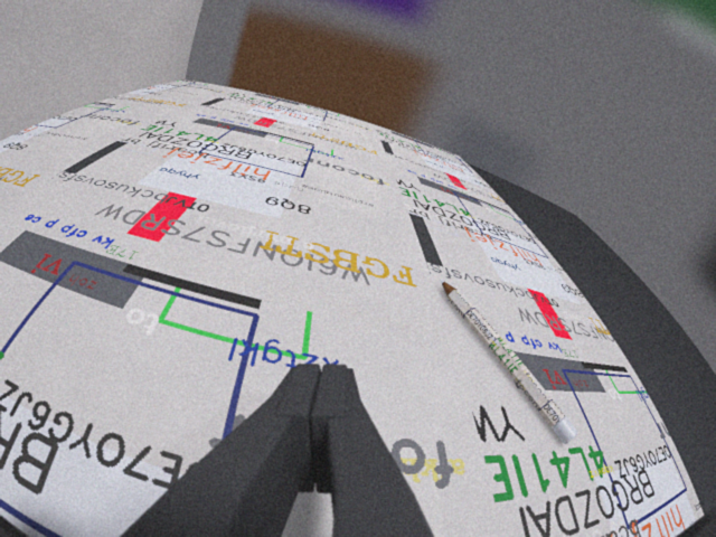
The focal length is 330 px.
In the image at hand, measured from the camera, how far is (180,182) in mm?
235

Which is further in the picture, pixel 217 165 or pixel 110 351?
pixel 217 165

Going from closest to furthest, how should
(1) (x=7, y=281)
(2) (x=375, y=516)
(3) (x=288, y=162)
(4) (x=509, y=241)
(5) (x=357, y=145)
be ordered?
(2) (x=375, y=516) → (1) (x=7, y=281) → (3) (x=288, y=162) → (4) (x=509, y=241) → (5) (x=357, y=145)

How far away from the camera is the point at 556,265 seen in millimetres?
372

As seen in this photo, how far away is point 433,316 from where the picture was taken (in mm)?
204

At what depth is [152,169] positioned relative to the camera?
0.782 feet

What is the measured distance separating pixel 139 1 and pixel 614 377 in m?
0.788

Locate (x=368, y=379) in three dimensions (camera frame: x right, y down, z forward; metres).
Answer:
(0.005, 0.052, 0.148)

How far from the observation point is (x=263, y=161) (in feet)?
1.050

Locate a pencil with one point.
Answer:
[512, 365]

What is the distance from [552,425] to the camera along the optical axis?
0.493 feet

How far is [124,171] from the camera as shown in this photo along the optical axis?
221 millimetres

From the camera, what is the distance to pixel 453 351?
0.597 ft

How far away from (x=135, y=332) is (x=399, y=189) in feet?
1.057

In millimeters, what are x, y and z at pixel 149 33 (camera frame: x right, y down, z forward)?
(-374, -422, 402)

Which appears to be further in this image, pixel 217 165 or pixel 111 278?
pixel 217 165

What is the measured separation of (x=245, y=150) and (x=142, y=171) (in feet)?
0.416

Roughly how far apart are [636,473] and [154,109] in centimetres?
65.2
